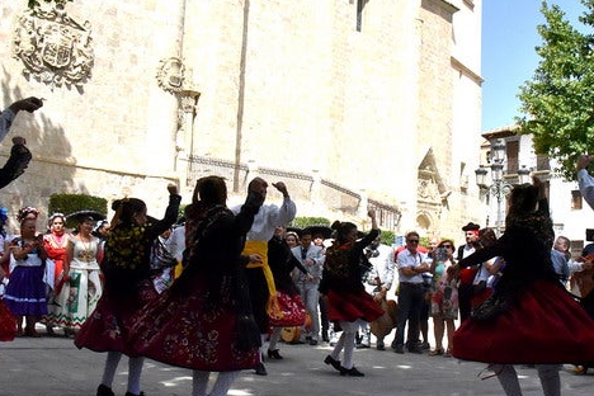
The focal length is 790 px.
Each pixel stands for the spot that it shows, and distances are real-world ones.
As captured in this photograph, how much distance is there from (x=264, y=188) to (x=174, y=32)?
24.0 m

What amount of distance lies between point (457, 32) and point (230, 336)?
43271 mm

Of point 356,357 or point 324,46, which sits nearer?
point 356,357

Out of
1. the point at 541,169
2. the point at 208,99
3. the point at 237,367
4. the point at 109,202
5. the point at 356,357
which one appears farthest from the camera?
the point at 541,169

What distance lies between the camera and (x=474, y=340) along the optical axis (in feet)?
18.5

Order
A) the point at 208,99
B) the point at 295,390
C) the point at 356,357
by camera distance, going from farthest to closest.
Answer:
the point at 208,99, the point at 356,357, the point at 295,390

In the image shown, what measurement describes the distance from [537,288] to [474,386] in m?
3.42

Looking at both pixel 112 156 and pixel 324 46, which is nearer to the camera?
pixel 112 156

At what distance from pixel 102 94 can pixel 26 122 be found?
265 cm

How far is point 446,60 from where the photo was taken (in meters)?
42.9

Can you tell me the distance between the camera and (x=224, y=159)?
3130 centimetres

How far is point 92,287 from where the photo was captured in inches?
547

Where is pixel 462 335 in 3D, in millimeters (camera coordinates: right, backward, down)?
(1226, -5781, 1021)

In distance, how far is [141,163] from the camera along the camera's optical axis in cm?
2822

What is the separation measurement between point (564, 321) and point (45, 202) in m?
22.2

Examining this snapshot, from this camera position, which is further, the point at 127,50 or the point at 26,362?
the point at 127,50

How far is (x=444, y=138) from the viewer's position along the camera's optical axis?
42569mm

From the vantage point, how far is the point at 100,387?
7.08m

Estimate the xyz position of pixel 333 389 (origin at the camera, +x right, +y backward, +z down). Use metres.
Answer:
(0.38, -8.27, 2.00)

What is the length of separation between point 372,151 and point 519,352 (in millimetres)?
33021

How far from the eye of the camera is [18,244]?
1322 cm

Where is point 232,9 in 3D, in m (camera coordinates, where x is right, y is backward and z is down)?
(-2.48, -31.50, -7.40)

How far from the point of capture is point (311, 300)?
15252 mm
